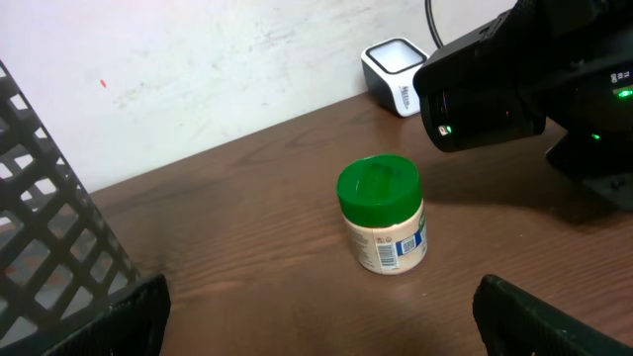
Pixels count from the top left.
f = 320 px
where is the jar relative to the camera? answer as x, y, z in m, using x right, y down, z forward.
(0.047, 0.007, 0.248)
Where is the barcode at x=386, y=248 located with respect to the camera? Answer as x, y, z in m, with axes x right, y down, z forward.
(0.054, 0.056, 0.256)
